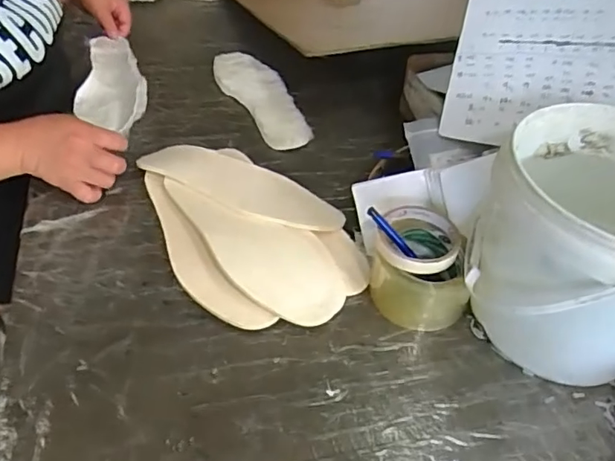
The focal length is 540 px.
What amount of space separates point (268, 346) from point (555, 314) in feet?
0.863

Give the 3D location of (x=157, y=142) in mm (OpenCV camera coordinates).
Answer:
(-209, -123, 750)

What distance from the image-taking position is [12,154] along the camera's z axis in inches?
23.64

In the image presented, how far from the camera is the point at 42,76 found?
683 millimetres

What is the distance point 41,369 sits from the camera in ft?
1.628

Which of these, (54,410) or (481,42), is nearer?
(54,410)

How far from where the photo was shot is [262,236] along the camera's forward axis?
593mm

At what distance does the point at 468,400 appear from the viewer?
501mm

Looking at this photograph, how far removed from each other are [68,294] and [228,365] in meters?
0.189

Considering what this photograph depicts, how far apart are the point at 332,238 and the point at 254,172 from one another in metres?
0.138

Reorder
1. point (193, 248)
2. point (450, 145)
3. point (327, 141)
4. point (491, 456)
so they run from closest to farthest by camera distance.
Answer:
point (491, 456)
point (193, 248)
point (450, 145)
point (327, 141)

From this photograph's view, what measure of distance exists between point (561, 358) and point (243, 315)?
305mm

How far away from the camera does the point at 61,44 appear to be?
0.862m

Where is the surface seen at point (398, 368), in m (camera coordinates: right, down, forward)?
(0.088, 0.133, 0.520)

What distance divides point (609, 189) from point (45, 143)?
0.604 meters

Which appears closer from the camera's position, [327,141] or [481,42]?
[481,42]

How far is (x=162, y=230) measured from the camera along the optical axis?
2.027ft

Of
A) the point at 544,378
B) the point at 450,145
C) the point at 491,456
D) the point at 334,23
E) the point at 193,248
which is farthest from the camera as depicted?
the point at 334,23

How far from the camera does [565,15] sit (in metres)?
0.579

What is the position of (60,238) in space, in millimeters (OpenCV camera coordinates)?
(-277, 9, 610)

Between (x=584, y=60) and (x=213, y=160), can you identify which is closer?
(x=584, y=60)

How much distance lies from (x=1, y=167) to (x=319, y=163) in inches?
15.13

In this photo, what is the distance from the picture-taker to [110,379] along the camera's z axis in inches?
19.67
